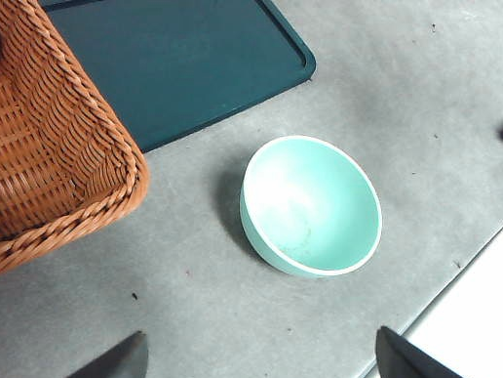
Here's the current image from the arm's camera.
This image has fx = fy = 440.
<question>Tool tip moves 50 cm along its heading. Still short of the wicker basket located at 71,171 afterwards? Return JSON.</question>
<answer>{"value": false}</answer>
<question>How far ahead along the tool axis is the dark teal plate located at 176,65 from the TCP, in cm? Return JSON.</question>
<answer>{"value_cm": 33.4}</answer>
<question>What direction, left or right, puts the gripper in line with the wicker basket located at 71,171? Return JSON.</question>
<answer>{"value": "left"}</answer>
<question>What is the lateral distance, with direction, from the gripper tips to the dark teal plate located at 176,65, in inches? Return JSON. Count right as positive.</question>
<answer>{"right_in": -3.2}</answer>
